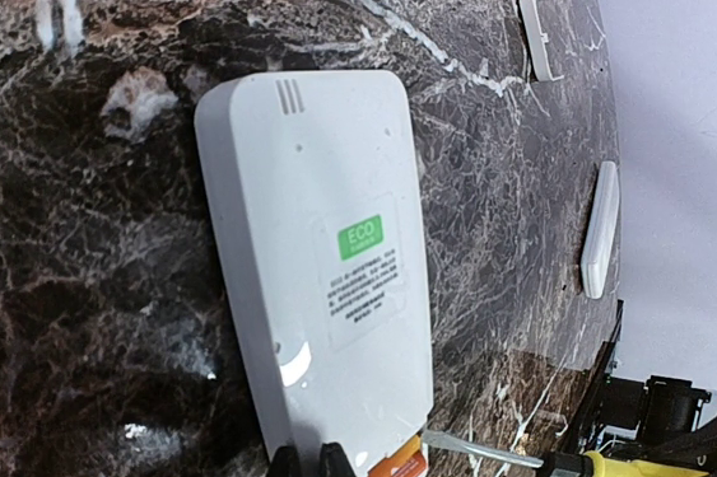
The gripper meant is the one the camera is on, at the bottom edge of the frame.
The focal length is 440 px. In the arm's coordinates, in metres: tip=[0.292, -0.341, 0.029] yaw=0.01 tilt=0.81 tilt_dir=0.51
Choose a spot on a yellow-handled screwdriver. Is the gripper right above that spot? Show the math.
Yellow-handled screwdriver: pixel (592, 476)
Spot straight below the gripper: (267, 437)
Gap right in the image ~ 0.085 m
Gap up in the image ~ -0.035 m
Image right, in the arm's axes = (cos(yaw), sin(yaw)) = (cos(0.01), sin(0.01)) = (1.000, 0.010)
Image up, in the arm's axes = (-sin(yaw), cos(yaw)) = (-0.010, 1.000)
Move = gap right * image right + gap up * image up = 0.085 * (1.000, 0.010) + (-0.035) * (-0.010, 1.000) = (0.085, -0.034) m
Goal = tip + move = (0.292, -0.341) + (0.085, -0.034) = (0.377, -0.375) m
Length of the move = sqrt(0.085**2 + (-0.034)**2) = 0.092 m
Lined up (within 0.02 m)? 0.092 >= 0.02, so no
